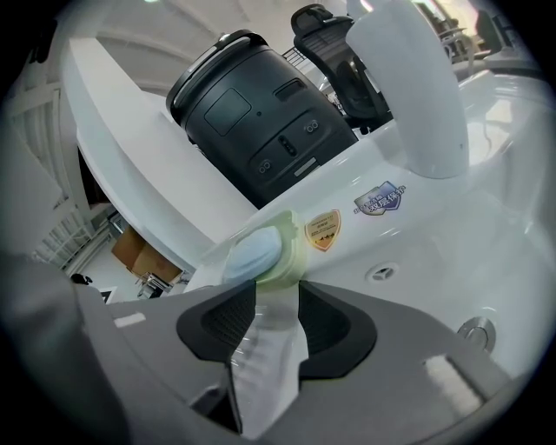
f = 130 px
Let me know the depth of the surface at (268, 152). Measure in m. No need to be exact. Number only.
0.44
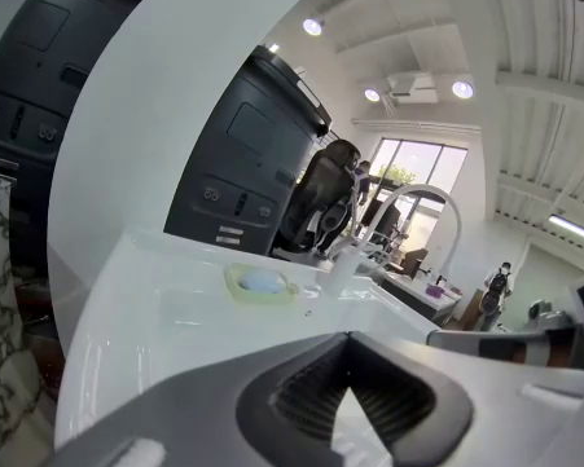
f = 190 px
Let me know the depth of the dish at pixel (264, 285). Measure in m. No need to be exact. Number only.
0.34
